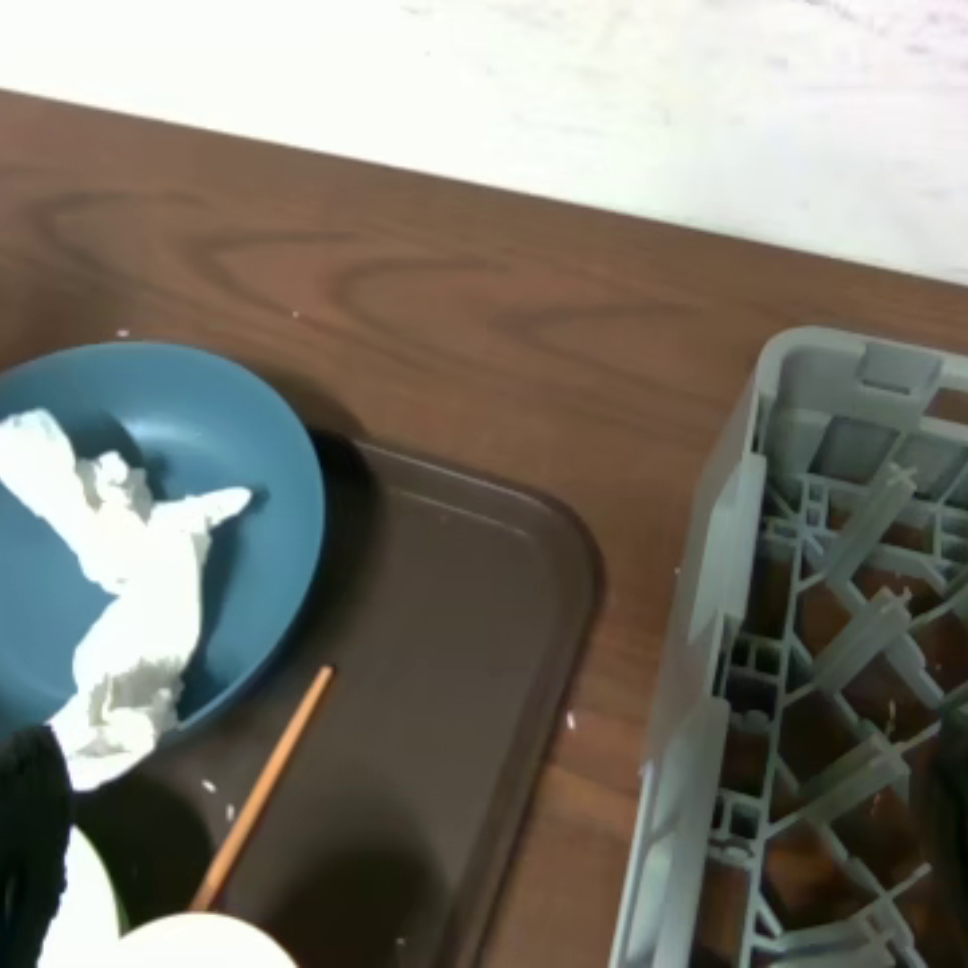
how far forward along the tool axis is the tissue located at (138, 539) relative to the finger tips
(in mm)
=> Approximately 260 mm.
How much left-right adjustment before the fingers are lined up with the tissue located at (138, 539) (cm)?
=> It comes to 14.9 cm to the left.
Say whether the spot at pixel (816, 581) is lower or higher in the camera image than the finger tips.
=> In the camera image, the spot at pixel (816, 581) appears higher than the finger tips.
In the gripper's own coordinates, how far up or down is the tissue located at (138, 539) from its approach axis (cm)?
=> It's 10.9 cm down in the gripper's frame.
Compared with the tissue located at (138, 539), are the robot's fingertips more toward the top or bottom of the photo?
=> The robot's fingertips are closer to the bottom edge than the tissue located at (138, 539).
